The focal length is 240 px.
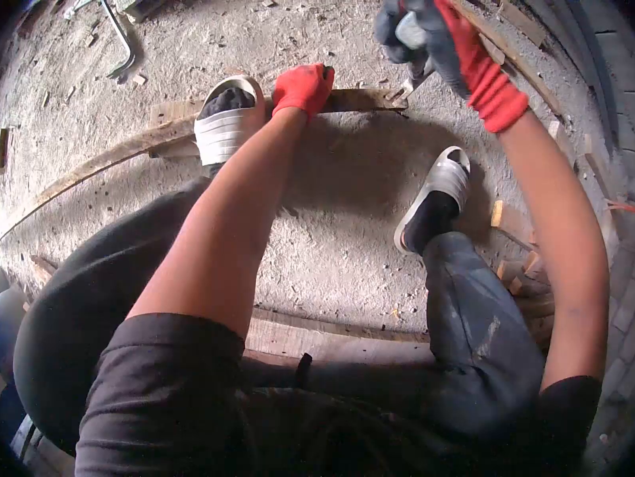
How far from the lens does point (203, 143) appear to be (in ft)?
1.213

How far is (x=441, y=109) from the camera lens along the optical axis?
1.583 feet

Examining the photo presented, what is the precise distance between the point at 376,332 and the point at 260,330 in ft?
0.953

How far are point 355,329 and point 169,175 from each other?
58.4 cm

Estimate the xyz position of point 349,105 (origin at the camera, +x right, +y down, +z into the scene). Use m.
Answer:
(0.059, -0.246, 0.401)

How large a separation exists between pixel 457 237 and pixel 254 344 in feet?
1.631

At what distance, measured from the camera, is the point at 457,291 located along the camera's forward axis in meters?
0.283

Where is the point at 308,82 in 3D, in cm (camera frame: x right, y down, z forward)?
(-1.5, -25.6, 34.3)

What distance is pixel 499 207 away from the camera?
55.1 centimetres

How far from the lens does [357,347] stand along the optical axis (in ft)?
1.814

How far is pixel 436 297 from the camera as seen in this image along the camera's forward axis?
1.060ft

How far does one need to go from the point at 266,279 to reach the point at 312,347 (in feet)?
0.649

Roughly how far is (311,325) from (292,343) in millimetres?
64

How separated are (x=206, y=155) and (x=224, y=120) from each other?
0.079 metres

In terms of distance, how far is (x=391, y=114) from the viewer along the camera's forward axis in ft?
1.588

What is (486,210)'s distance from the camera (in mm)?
570

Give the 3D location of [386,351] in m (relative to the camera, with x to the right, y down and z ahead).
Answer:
(0.176, 0.289, 0.560)

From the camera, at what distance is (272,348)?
54.1 cm
